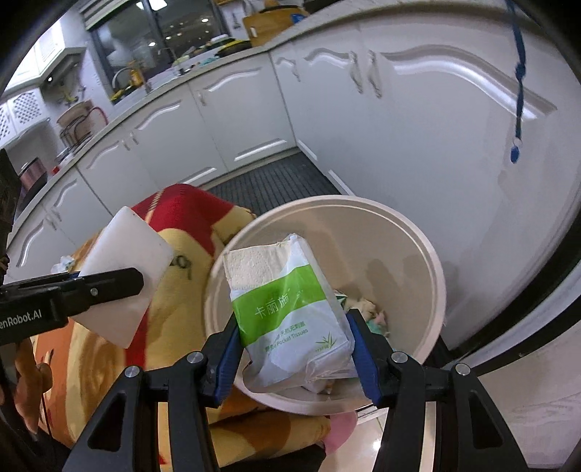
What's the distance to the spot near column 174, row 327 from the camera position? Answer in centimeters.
16.7
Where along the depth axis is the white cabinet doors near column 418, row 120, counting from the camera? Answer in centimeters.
28.6
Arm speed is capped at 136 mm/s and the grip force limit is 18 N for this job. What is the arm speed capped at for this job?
The arm speed is capped at 136 mm/s.
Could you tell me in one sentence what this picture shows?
A black gripper holds a green and white plastic packet over an open round bin in a kitchen with white cabinets.
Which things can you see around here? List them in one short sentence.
I can see a round bin, a plastic packet, black gripper fingers, white cabinets, a countertop, a colourful patterned cloth and a hanging blue cord.
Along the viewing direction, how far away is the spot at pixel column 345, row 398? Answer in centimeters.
15.1
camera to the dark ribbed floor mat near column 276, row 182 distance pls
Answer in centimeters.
119.6
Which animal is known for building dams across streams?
The beaver
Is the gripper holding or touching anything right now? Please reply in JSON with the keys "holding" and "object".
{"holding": true, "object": "green and white crinkly plastic packet"}
